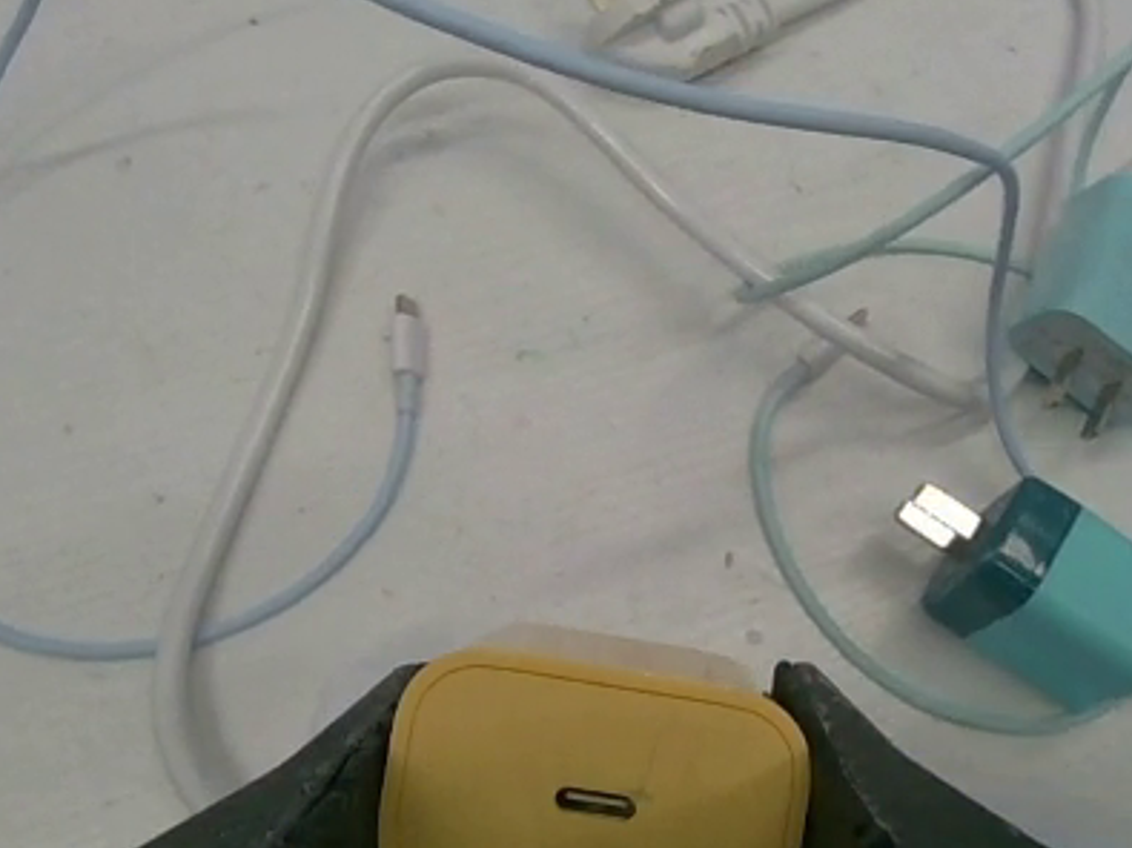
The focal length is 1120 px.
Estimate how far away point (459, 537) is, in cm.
25.5
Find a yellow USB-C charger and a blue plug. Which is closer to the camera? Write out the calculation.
Yellow USB-C charger: pixel (588, 786), depth ~ 11.0 cm
Blue plug: pixel (1041, 585), depth ~ 22.1 cm
Compare the depths: 11.0 < 22.1
Answer: yellow USB-C charger
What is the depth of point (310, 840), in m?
0.090
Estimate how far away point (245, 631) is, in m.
0.243
